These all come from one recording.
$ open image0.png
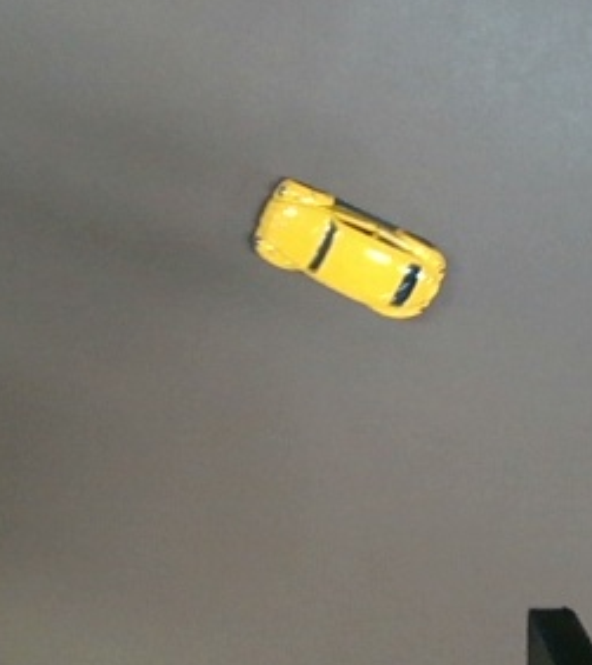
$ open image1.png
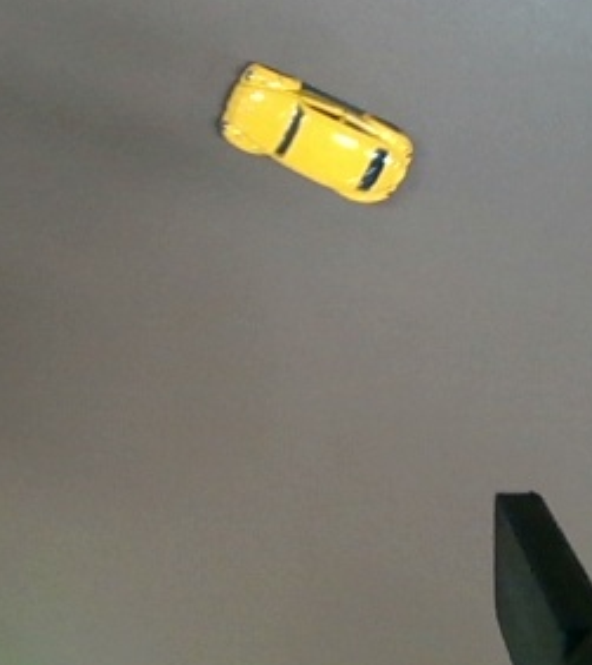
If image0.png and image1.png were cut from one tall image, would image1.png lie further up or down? down
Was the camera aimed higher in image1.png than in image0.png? no
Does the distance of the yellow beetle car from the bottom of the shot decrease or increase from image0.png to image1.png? increase
